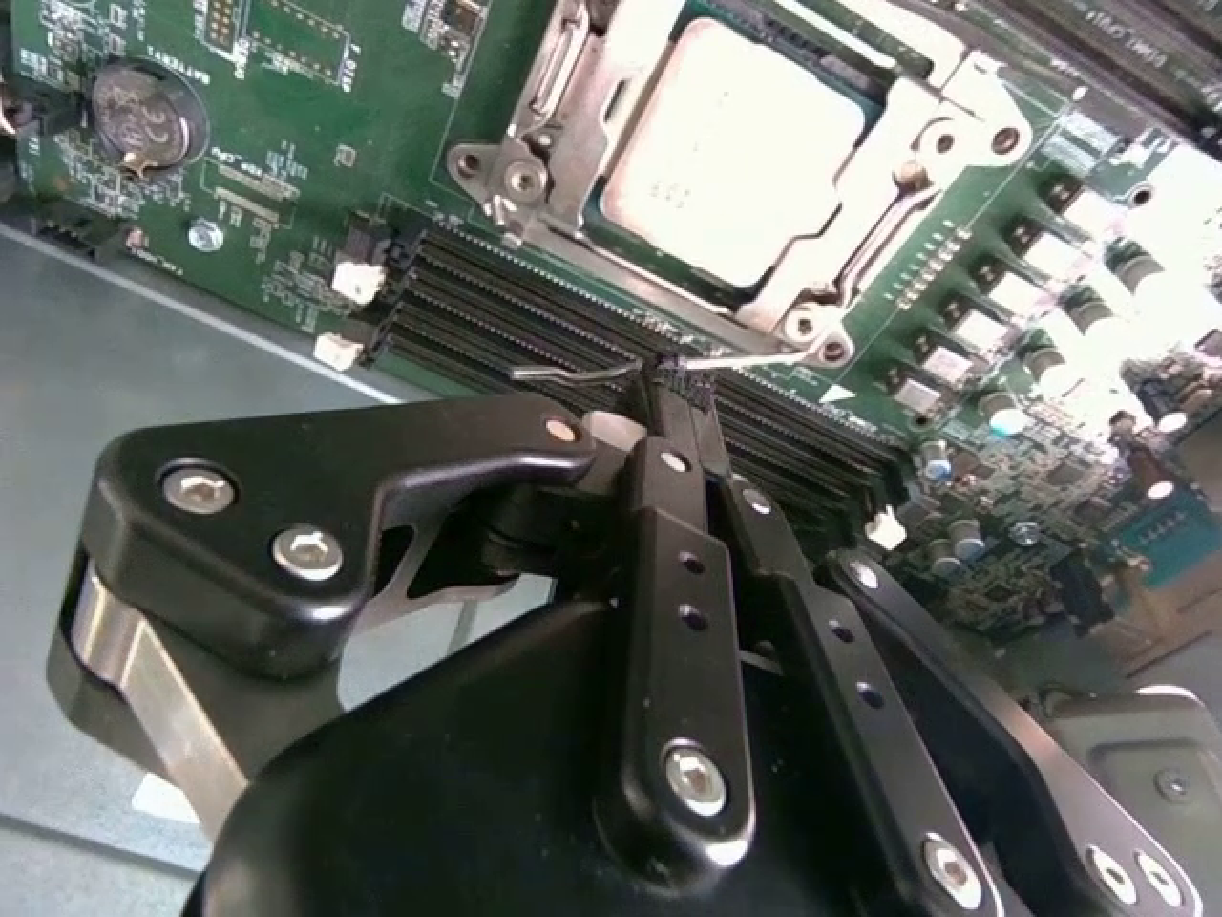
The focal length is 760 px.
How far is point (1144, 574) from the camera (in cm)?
20.2
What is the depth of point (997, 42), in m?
0.137
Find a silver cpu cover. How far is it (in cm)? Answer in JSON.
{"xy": [556, 88], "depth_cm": 14.5}
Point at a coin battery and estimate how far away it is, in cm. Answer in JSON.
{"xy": [142, 117], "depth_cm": 15.8}
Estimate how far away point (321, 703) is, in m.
0.070
